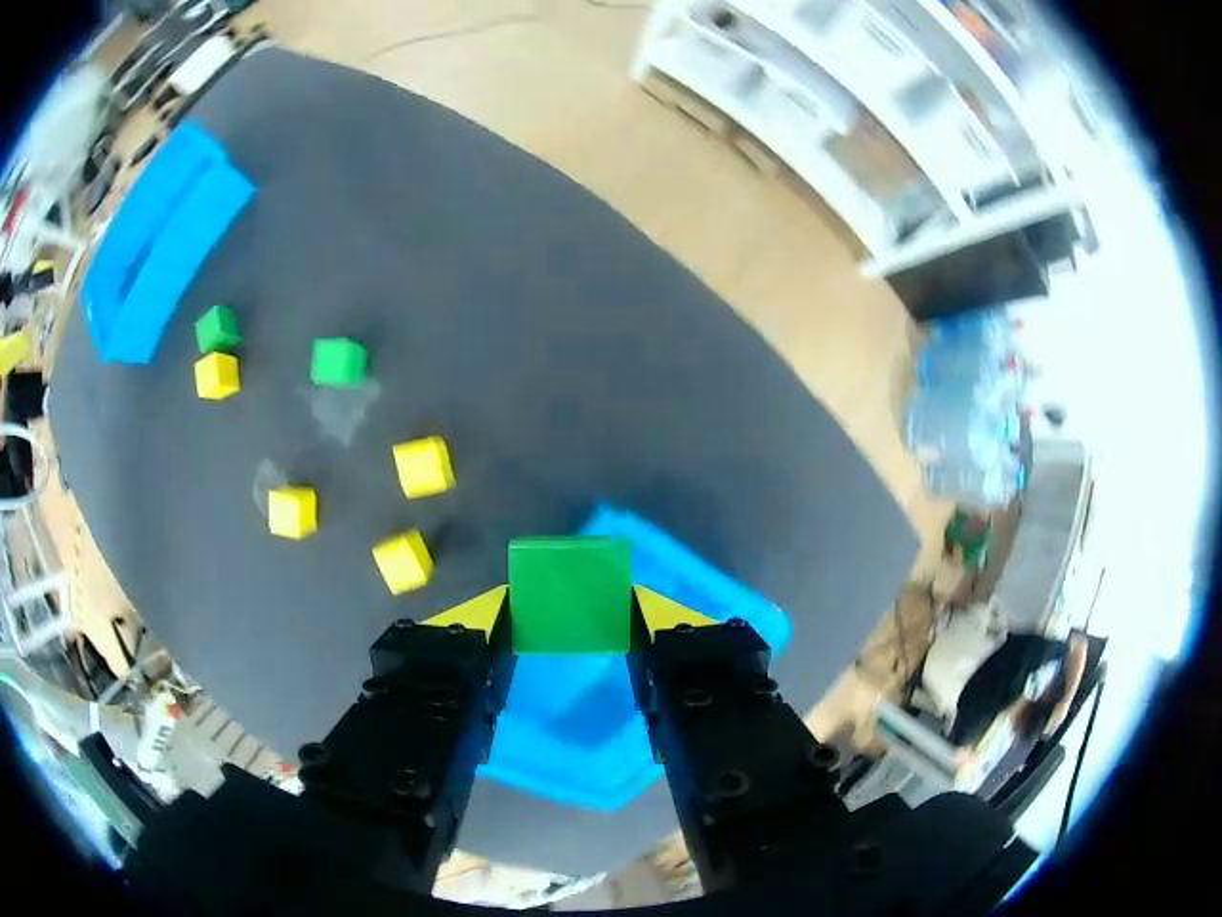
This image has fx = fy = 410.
i wonder if the green cube is wider than 2 centimetres
Write 1 for yes and 0 for no. 1
